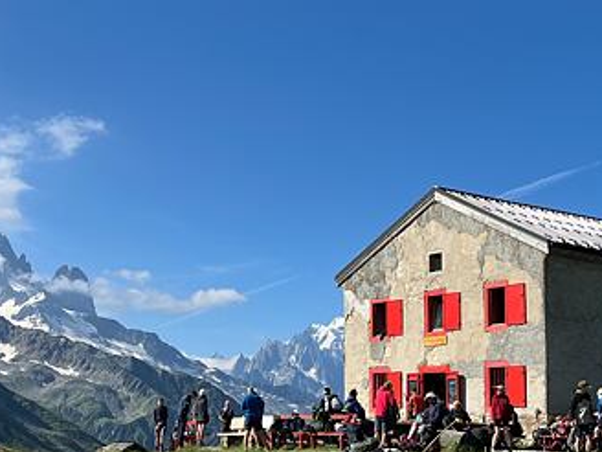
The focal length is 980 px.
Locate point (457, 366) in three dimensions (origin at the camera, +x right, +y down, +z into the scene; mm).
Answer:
(5537, 4973, 35310)

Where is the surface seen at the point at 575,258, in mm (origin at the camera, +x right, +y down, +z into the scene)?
(9273, 1088, 34030)

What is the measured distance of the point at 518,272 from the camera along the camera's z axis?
33652 millimetres

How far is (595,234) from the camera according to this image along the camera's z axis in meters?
38.0

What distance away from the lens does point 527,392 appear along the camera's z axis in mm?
32581

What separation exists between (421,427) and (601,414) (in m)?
5.05

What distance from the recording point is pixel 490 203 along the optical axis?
37352 millimetres

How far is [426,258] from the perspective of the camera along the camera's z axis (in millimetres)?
37269

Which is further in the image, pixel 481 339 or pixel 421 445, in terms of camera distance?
pixel 481 339

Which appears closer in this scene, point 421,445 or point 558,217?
point 421,445

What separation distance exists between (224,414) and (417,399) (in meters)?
7.82

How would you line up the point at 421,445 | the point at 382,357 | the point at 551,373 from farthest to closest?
the point at 382,357 > the point at 551,373 > the point at 421,445

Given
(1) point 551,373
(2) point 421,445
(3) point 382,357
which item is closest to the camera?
(2) point 421,445

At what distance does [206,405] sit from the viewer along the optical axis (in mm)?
31806

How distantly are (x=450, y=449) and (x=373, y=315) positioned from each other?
1633cm

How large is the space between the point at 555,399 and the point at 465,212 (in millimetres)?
7486

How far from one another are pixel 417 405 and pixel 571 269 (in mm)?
8517

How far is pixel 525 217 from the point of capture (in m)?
36.6

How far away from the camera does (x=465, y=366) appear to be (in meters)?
35.0

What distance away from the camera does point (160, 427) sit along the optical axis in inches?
1271

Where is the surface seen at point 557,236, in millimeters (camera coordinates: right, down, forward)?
(8831, 348, 34686)

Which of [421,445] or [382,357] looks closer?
[421,445]

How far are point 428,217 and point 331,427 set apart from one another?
382 inches
